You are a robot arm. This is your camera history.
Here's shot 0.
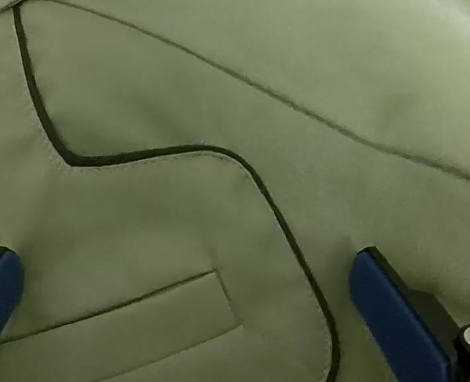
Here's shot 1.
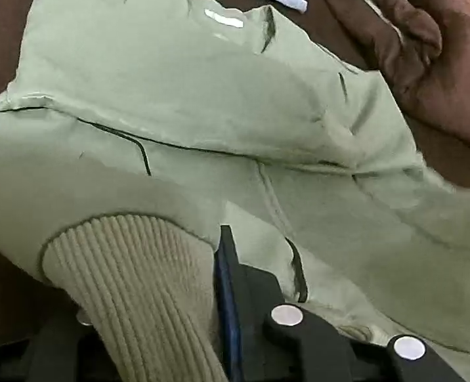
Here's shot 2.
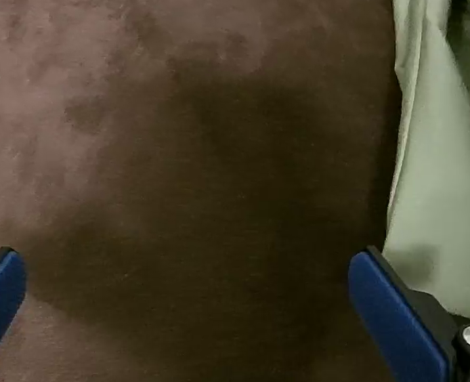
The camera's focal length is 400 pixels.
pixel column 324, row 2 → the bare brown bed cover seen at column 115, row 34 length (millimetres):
150
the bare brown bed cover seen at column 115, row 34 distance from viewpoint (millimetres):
217
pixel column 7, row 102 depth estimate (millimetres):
188
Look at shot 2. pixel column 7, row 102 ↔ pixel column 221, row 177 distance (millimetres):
122
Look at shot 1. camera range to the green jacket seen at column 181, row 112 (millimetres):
405
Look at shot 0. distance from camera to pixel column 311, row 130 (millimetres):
119
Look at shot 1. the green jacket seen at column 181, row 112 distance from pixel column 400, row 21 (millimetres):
511
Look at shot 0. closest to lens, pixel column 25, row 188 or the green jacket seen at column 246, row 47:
pixel column 25, row 188
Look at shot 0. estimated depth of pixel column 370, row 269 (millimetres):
99
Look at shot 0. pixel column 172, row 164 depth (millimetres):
113
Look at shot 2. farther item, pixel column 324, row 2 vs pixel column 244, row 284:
pixel column 324, row 2
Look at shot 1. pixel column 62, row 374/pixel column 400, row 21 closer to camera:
pixel column 62, row 374
